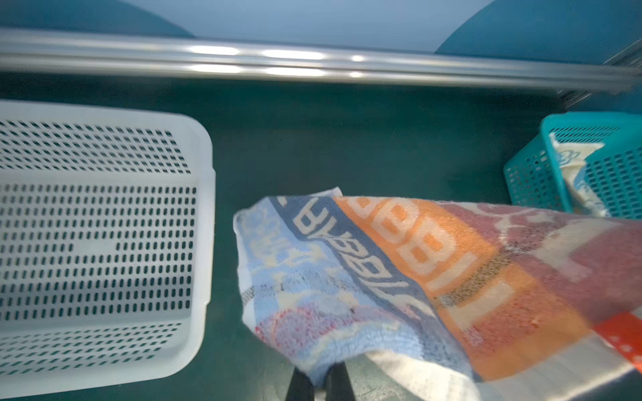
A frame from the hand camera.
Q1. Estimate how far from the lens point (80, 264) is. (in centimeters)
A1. ~29.3 cm

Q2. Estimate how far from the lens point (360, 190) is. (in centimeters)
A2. ~38.9 cm

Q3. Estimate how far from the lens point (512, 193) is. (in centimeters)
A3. ~42.6 cm

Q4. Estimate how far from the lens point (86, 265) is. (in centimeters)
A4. ~29.4 cm

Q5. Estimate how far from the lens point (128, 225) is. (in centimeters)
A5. ~31.9 cm

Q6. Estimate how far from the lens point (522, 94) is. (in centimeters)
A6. ~49.8 cm

